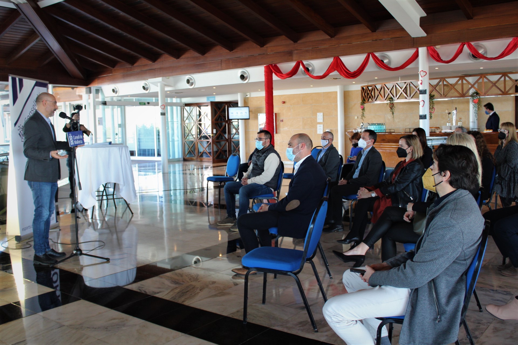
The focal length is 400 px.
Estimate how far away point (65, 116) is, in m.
3.846
